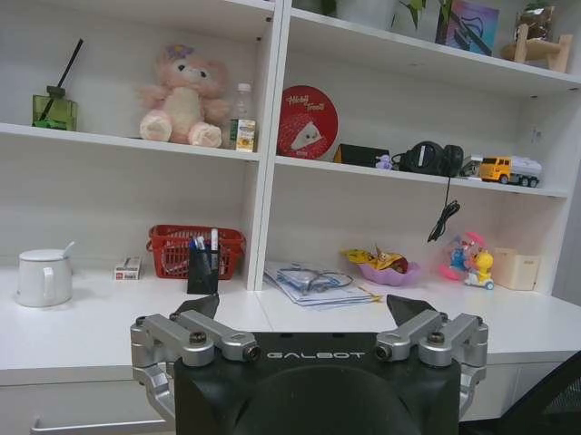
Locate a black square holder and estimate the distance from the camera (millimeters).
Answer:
(202,269), 824 millimeters

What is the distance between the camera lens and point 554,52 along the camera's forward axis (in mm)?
1094

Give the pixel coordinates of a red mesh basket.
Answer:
[172, 256]

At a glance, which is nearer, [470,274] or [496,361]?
[496,361]

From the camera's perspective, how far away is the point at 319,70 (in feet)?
3.567

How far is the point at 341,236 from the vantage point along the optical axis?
3.932 feet

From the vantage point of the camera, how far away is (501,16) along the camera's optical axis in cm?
119.6

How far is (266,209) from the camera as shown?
34.05 inches

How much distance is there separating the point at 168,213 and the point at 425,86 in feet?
3.054

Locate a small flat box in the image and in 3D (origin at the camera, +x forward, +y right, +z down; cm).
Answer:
(128, 267), at (89.7, -40.0, 12.1)

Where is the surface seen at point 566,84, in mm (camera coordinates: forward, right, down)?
(1091, 868, -421)

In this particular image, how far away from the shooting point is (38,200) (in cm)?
95.9

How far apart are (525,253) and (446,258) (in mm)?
271

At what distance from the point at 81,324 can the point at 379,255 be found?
812 mm

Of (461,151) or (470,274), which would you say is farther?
(470,274)

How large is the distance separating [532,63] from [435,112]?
331mm

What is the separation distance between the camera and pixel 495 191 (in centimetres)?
130.4

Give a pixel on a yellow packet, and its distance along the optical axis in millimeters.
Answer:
(385, 263), 1075 millimeters

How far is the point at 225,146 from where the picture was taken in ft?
3.171

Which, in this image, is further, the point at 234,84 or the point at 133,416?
the point at 234,84

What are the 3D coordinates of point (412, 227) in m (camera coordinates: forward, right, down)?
(1.261, 0.448, 0.028)
